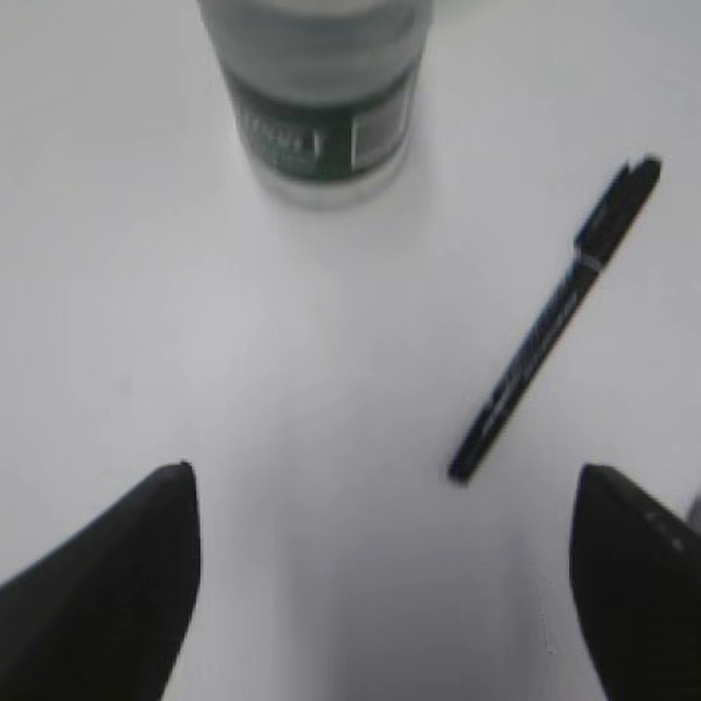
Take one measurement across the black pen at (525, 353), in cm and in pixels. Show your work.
Real size: about 13.1 cm
Opposite edges: (449, 474), (651, 157)
Size in pixels = sqrt((651 - 449)^2 + (474 - 157)^2) = 376 px
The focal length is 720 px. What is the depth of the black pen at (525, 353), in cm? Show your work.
Depth = focal length * real size / size in pixels = 720 * 13.1 / 376 = 25.1 cm
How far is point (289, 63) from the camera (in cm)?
16.8
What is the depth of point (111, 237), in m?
0.25
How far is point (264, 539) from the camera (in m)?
0.23
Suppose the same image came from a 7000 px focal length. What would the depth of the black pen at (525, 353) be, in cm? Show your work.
Depth = focal length * real size / size in pixels = 7000 * 13.1 / 376 = 243.9 cm
